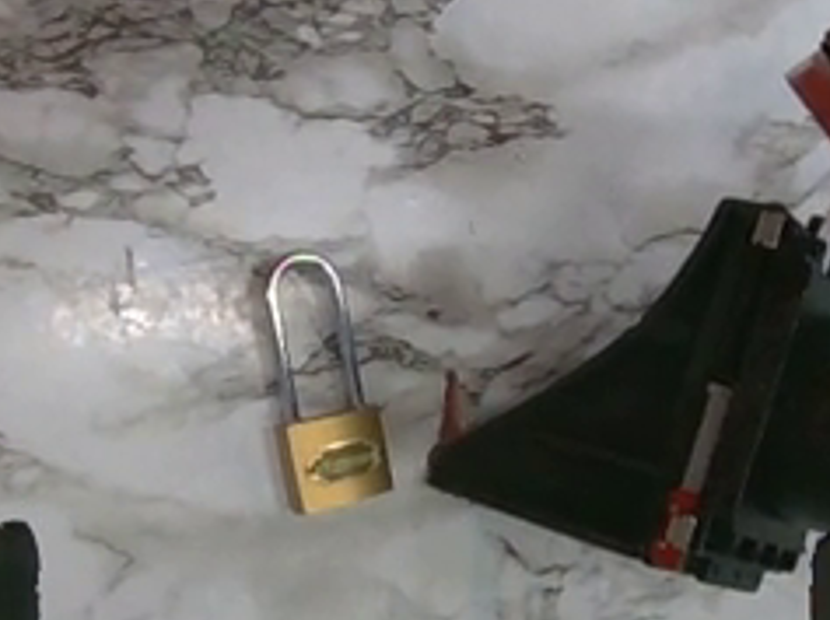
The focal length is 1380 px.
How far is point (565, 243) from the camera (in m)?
0.447
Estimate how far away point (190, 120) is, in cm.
38.4
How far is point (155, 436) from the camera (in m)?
0.376
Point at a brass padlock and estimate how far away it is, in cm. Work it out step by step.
Pixel: (334, 450)
Opposite edges: (309, 255), (343, 505)
Apparent size = √((343 - 309)² + (505 - 255)²) = 252 px
Actual size ≈ 7.3 cm
Depth = focal length × actual size / apparent size = 1380 × 7.3 / 252 = 40.0 cm
